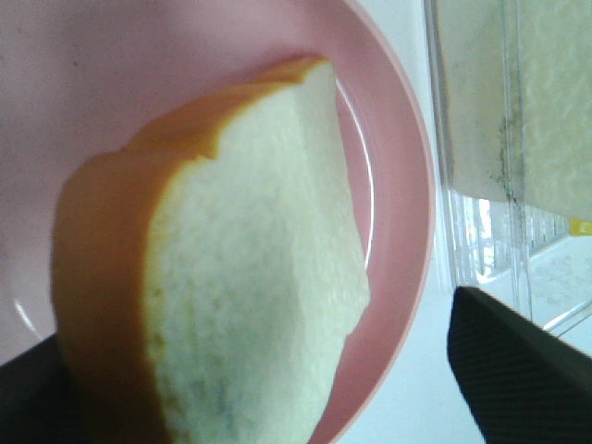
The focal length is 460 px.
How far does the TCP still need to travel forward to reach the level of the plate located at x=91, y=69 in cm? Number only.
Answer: 5.0
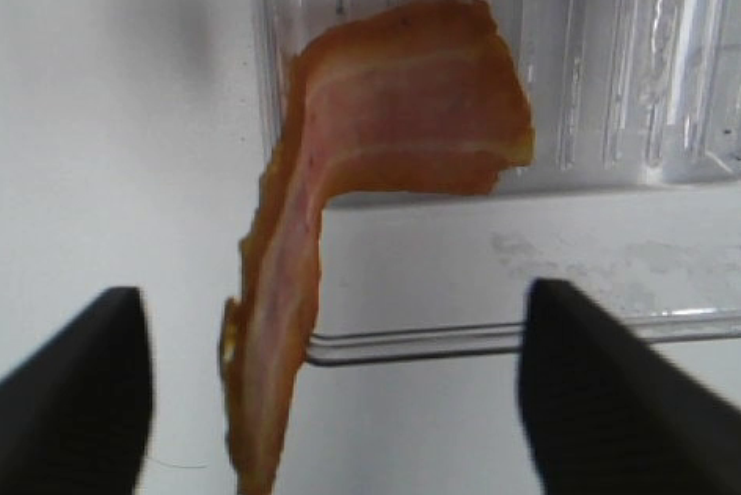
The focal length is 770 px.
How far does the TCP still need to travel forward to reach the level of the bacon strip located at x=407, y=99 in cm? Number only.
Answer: 7.1
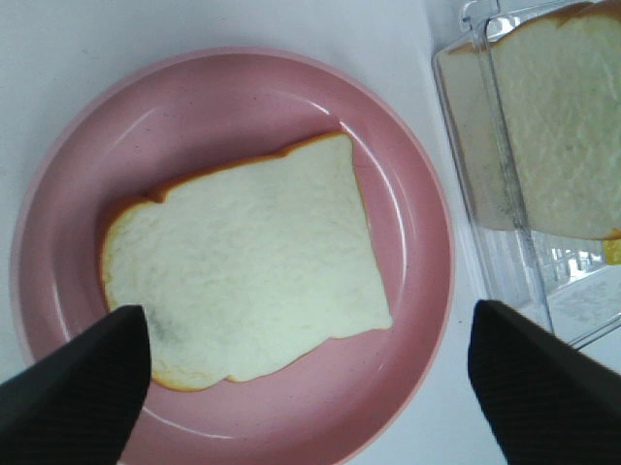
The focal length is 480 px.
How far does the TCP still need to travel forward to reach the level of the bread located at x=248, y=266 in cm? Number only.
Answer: 9.4
